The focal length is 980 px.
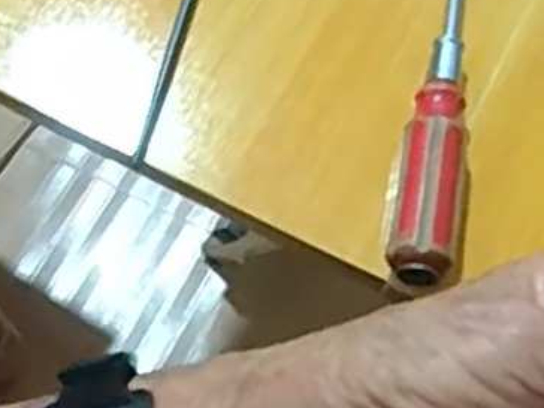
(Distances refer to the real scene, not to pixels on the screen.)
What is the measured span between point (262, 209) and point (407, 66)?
9.5cm

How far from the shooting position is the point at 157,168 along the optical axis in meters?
0.40

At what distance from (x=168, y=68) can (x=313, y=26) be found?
0.227 ft

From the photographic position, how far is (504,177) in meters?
0.41

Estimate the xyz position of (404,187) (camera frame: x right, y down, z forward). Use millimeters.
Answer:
(50, -7, 381)

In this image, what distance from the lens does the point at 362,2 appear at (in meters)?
0.45

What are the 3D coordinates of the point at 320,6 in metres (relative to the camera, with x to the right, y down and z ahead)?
(0.022, -0.090, 0.446)

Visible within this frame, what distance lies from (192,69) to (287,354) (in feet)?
0.57

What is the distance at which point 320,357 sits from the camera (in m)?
0.28

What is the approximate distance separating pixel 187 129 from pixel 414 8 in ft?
0.39

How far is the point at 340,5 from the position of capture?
0.45 m

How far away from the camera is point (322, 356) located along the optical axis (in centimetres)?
28.5

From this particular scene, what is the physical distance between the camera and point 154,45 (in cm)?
42.9

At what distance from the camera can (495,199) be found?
1.321ft

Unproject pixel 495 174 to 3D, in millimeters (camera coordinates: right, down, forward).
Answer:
(91, -13, 409)

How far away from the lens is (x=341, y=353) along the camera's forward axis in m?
0.28

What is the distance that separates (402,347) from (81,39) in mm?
224
